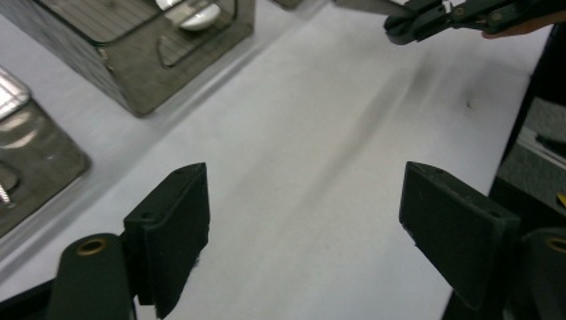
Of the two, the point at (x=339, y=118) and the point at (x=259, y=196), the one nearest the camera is the point at (x=259, y=196).
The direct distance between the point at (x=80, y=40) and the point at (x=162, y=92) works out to 0.07 meters.
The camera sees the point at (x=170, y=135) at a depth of 0.23 meters.
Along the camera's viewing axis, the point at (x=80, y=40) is 0.18 meters out.
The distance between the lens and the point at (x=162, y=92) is 0.23 meters.
